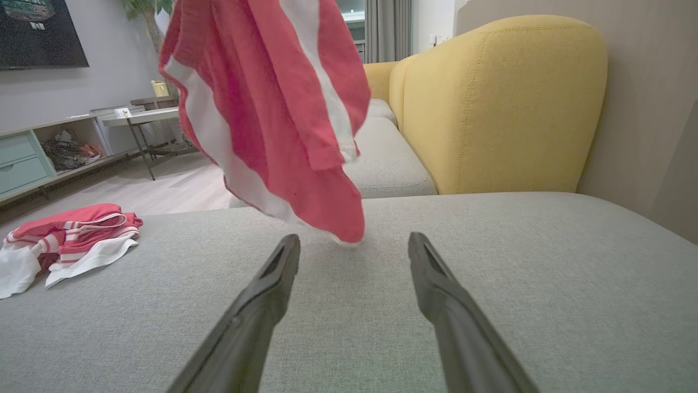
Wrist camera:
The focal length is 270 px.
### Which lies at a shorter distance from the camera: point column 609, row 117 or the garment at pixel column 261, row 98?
The garment at pixel column 261, row 98 is closest.

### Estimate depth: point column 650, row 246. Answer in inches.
The depth is 12.7 inches.

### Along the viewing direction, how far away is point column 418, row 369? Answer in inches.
Point column 418, row 369 sits about 8.3 inches away.

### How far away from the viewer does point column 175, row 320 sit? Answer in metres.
0.268 metres from the camera.

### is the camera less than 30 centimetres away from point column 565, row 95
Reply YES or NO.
NO

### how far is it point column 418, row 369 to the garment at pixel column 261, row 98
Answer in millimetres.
261 millimetres

